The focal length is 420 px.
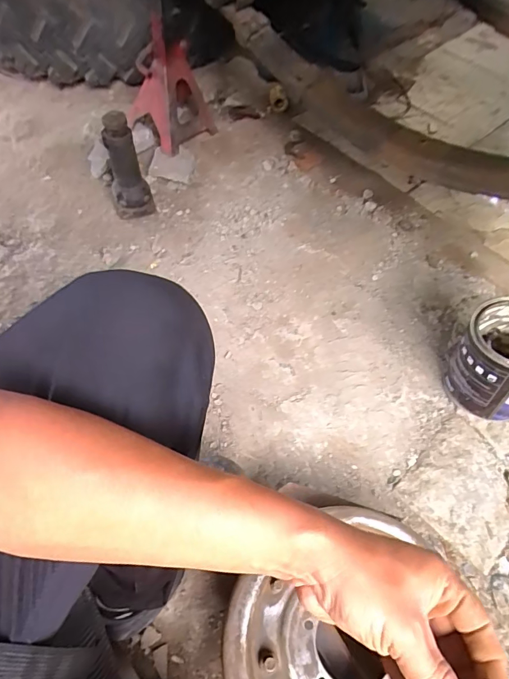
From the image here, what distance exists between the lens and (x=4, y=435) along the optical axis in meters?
0.22

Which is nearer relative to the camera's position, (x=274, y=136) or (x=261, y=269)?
(x=261, y=269)

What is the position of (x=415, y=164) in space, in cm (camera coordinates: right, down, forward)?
(27.2, -28.9, 73.2)

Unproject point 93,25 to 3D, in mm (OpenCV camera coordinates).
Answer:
(-340, -660, 988)

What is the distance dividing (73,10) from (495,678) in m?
1.25

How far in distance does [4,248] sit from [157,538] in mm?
846

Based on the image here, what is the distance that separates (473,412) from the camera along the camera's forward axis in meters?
0.69

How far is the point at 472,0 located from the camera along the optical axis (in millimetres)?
967

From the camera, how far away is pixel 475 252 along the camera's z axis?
0.91 metres

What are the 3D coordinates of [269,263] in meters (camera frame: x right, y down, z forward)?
(0.032, -0.154, 0.899)

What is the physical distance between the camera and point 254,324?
82.4 centimetres

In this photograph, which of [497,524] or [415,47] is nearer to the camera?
[497,524]

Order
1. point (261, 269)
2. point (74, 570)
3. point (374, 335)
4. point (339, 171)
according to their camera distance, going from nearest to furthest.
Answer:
point (74, 570) < point (374, 335) < point (261, 269) < point (339, 171)

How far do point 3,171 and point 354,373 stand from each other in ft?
2.97

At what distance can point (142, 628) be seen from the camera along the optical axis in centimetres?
50.9

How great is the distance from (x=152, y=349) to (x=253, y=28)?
70.0 centimetres

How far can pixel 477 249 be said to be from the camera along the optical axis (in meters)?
0.91

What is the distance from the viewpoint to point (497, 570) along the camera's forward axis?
56.9 cm

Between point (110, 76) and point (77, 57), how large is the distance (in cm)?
7.8

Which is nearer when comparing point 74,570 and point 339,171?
point 74,570

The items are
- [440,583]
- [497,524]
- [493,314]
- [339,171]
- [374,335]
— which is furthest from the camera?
[339,171]

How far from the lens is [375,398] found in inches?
28.86

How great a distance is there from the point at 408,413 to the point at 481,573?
0.27 metres
